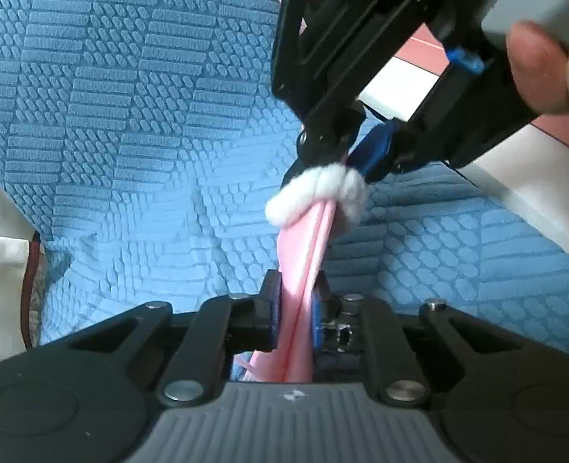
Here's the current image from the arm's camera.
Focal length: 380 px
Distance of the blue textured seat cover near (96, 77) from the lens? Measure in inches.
Somewhere near 12.8 in.

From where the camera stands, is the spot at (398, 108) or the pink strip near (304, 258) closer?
The pink strip near (304, 258) is nearer the lens.

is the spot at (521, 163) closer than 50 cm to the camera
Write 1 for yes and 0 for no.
1

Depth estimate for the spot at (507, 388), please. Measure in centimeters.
I'd say 5.6 cm.

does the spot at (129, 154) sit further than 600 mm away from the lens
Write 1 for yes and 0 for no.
0

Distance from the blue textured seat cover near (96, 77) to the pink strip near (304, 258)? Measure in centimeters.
About 31.7 cm apart.

